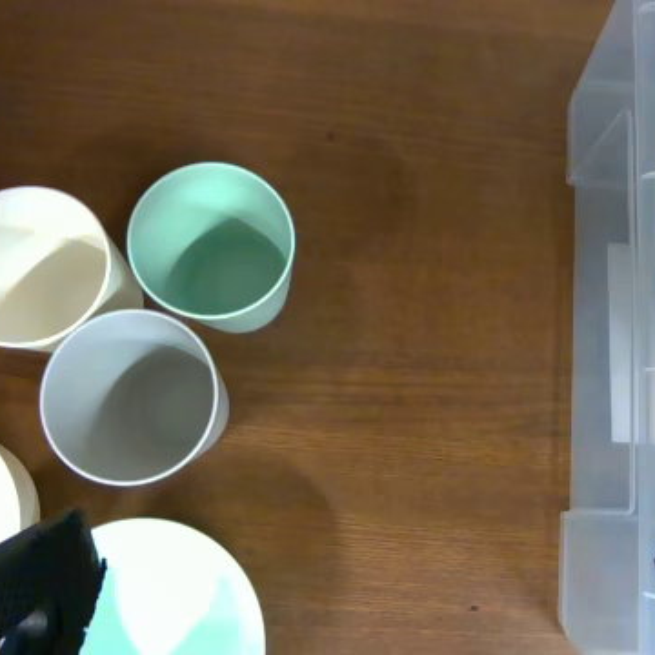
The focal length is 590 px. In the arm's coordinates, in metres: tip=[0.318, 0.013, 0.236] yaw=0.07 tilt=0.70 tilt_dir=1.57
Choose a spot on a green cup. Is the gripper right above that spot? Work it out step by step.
Green cup: at (211, 228)
Where the gripper would land: (358, 492)
Gap right in the image ≈ -0.087 m
Gap up in the image ≈ 0.145 m
Image right, in the arm's axes = (cos(yaw), sin(yaw)) = (cos(0.07), sin(0.07)) = (0.998, 0.070)
Image up, in the arm's axes = (-sin(yaw), cos(yaw)) = (-0.070, 0.998)
Move = gap right × image right + gap up × image up = -0.087 × (0.998, 0.070) + 0.145 × (-0.070, 0.998) = (-0.097, 0.139) m
New position = tip + move = (0.318, 0.013) + (-0.097, 0.139) = (0.221, 0.152) m
Length of the move = √((-0.097)² + 0.139²) = 0.169 m
Lined up (within 0.02 m)? 0.169 ≥ 0.02, so no
